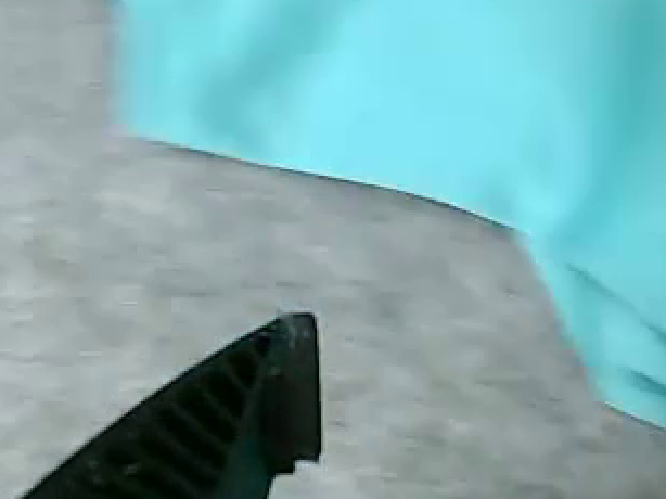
From the viewpoint of this photo, the spot at pixel x=254, y=161 is 24.4 centimeters away.
The estimated distance from the spot at pixel x=218, y=122 to the spot at pixel x=254, y=161 is 1.3 centimeters.
Between the spot at pixel x=408, y=380 and the spot at pixel x=612, y=493, the distance is 6.5 centimeters.
Between the spot at pixel x=463, y=467 and the spot at pixel x=443, y=211, the distance is 7.3 centimeters.
